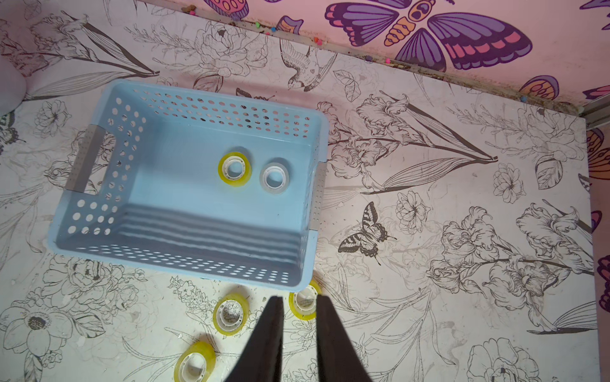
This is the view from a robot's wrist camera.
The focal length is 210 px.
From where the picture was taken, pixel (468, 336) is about 31 cm away.
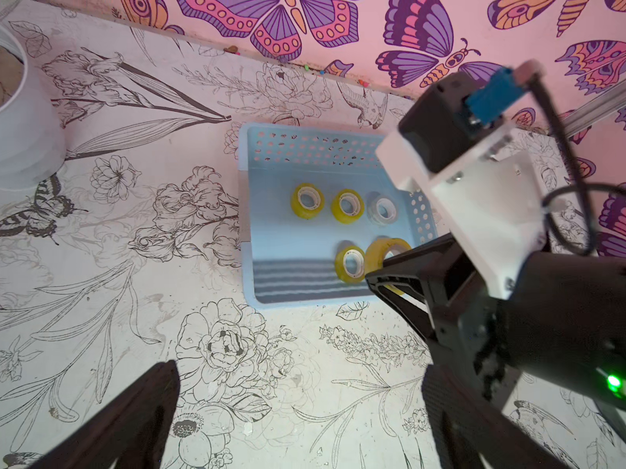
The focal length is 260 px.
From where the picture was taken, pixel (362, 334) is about 37 cm away.
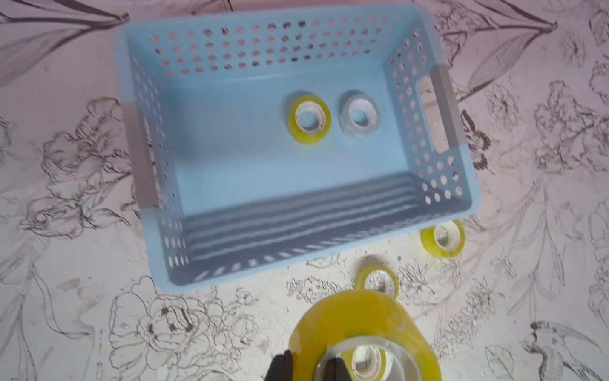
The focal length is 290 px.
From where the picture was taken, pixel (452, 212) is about 27 cm away.
